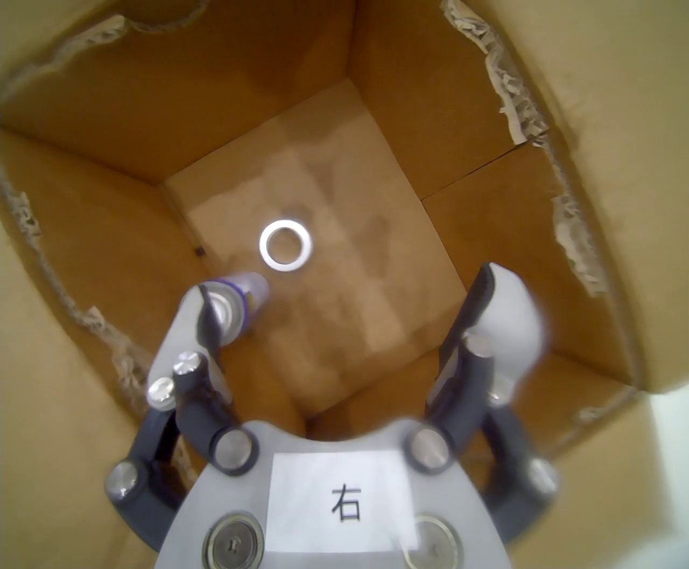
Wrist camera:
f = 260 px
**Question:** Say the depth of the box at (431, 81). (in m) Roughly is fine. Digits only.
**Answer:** 0.15

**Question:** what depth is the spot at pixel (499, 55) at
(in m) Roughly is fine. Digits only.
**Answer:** 0.11

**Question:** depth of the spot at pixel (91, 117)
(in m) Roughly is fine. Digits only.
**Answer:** 0.15

